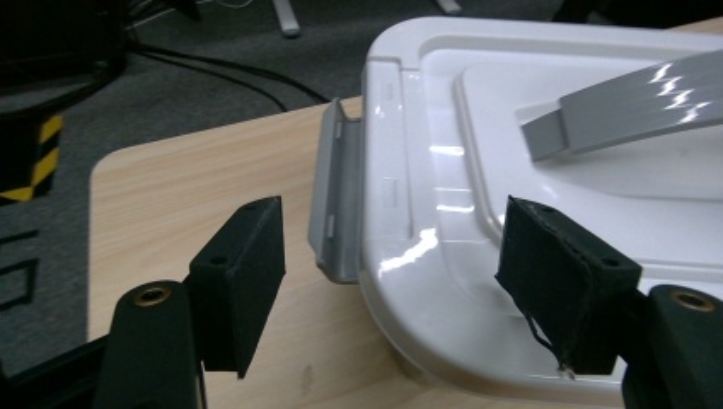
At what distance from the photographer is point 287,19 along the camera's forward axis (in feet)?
5.10

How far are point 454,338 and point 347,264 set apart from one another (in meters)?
0.06

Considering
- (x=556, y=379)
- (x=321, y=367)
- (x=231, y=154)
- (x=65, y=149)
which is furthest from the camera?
(x=65, y=149)

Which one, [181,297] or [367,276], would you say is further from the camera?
[367,276]

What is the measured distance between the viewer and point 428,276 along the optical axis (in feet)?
0.33

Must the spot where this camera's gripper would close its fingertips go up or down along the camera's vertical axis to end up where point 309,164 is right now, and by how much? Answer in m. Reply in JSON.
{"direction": "up", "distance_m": 0.041}

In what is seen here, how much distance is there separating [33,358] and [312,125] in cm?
88.9

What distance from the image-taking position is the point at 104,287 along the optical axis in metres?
0.23

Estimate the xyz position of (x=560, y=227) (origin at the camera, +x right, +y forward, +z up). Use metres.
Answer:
(0.044, 0.082, -0.005)

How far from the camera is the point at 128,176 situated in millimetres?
288

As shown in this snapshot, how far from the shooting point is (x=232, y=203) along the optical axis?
0.908 ft

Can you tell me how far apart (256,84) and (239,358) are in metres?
1.41

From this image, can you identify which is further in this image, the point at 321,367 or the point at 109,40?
the point at 109,40

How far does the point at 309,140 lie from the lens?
1.048 feet

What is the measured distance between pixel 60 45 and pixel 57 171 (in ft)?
1.52

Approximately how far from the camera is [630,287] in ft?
0.22

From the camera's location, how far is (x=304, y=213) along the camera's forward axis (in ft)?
0.90

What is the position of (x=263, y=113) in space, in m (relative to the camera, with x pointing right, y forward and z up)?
(-0.336, 1.265, 0.313)

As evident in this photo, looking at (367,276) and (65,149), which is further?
(65,149)

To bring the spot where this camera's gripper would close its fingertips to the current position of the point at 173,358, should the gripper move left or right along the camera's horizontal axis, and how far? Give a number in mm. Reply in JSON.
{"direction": "left", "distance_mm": 37}

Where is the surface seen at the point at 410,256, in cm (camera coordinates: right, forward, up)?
(1.4, 10.6, -1.5)

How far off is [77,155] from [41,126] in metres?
0.20

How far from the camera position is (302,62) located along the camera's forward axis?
1.45 metres

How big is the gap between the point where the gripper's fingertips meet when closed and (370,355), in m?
0.13

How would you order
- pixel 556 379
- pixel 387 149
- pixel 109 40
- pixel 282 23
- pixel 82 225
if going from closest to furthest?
pixel 556 379
pixel 387 149
pixel 82 225
pixel 109 40
pixel 282 23

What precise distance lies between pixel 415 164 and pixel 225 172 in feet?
0.65

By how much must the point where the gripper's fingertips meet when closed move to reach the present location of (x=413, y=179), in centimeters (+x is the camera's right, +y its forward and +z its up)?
(0.9, 2.3, 1.7)
